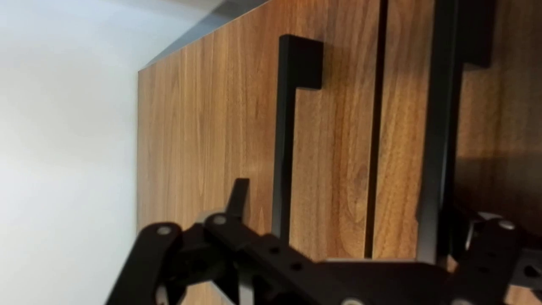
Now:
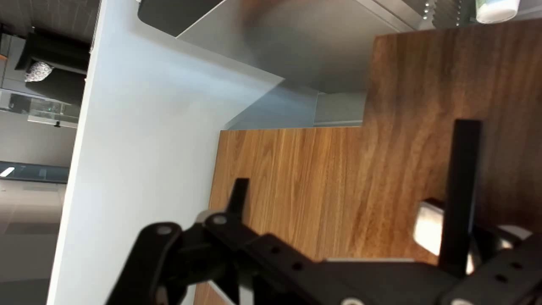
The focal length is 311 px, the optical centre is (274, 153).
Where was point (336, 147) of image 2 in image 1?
[234, 51]
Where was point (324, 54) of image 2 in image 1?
out of view
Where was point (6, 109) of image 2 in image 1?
out of view
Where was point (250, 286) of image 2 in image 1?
on the gripper
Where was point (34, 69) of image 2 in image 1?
out of view
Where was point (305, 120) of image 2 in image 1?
hidden
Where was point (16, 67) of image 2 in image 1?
out of view
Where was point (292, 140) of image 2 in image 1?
[193, 58]
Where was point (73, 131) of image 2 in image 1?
hidden
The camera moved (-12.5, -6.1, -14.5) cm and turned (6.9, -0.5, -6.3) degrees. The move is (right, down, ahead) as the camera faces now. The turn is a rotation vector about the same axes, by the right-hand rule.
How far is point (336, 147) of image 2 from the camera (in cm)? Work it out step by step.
Match in image 1: (234, 51)
Lens distortion: small
With the camera's turn undone = (234, 51) rotated by (-6.9, 0.5, 6.3) degrees = (247, 88)
Shift in x = 247 - 336 = -89 px
Pixels from centre = 247 - 274 = -27 px
Depth = (focal length × move right - pixels from centre × move ahead) / shift = (311 × (-12.5) - (-27) × (-14.5)) / (-89) = (-3887.5 - 391.5) / (-89) = -4279 / (-89) = 48.1 cm
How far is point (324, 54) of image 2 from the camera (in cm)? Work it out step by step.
Match in image 1: out of view, so can't triangulate
Estimated depth ≈ 63.7 cm
